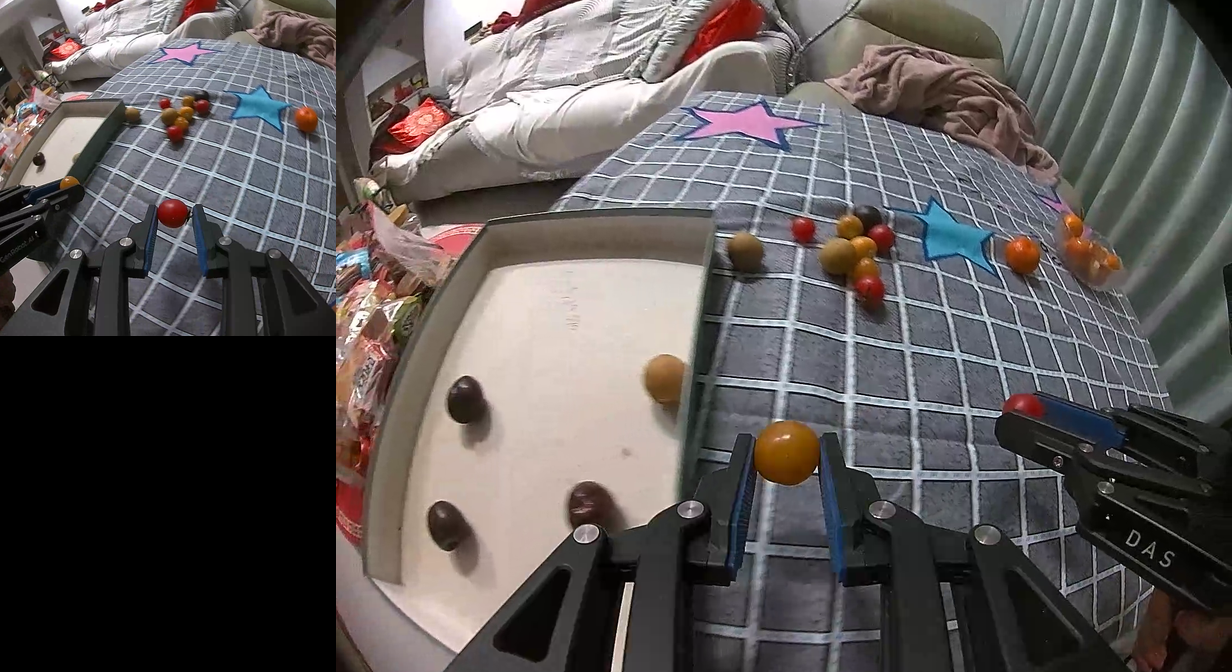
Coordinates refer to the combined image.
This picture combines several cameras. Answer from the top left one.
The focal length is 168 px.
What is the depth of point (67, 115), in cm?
33.7
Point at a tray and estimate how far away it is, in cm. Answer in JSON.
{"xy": [102, 134], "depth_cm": 24.1}
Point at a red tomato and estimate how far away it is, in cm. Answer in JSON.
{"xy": [172, 213], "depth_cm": 11.1}
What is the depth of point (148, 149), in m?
0.228
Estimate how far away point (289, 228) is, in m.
0.136
